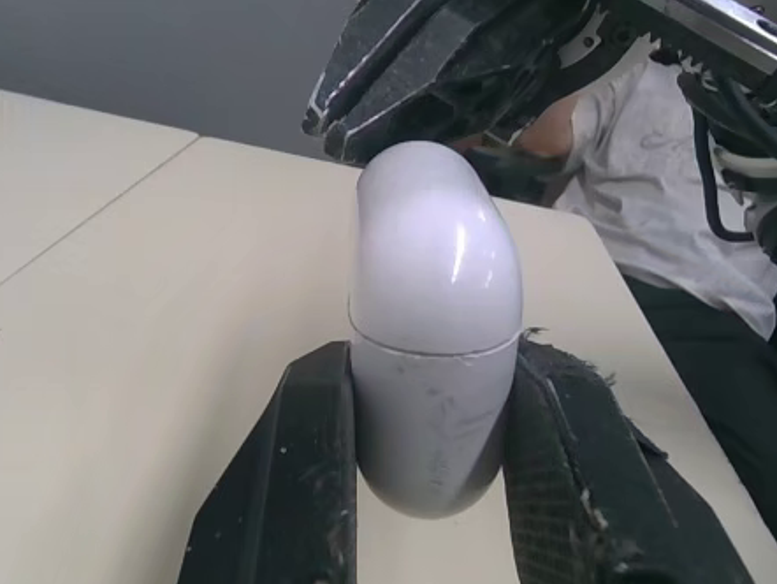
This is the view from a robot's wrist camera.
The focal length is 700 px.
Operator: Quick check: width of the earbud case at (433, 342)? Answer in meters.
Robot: 0.019 meters
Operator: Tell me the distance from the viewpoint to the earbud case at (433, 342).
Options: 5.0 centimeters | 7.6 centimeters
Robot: 7.6 centimeters
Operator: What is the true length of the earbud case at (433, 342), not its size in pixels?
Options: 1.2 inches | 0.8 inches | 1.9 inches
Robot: 1.9 inches
